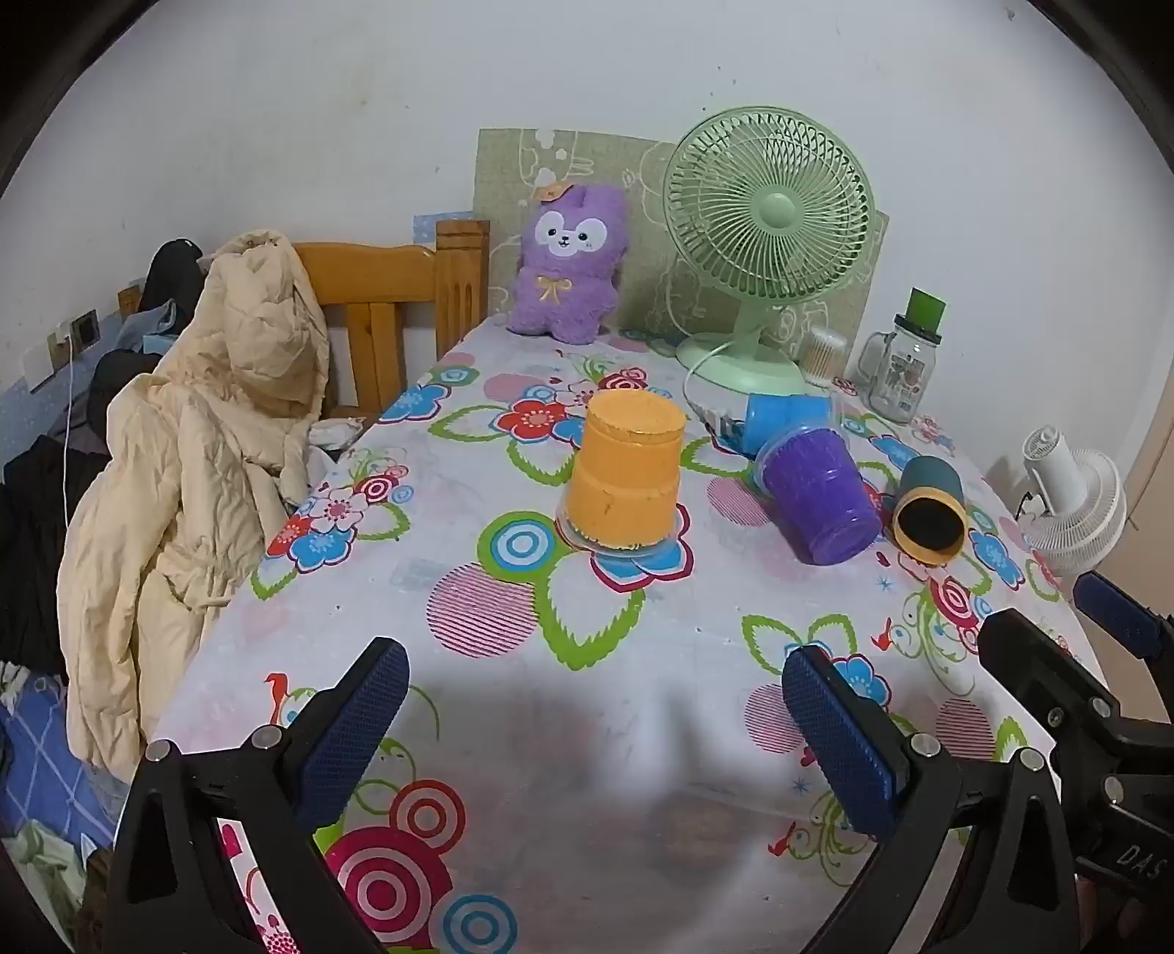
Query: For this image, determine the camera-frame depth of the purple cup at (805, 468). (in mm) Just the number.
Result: 270
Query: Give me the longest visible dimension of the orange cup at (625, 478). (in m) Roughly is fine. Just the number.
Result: 0.09
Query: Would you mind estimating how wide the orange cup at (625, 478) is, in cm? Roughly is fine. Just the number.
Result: 6
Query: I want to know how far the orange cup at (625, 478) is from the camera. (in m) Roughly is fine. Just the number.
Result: 0.23
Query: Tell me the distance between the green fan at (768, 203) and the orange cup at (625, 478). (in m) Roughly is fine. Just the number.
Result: 0.32
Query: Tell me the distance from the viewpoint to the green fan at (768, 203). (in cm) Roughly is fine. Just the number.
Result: 32
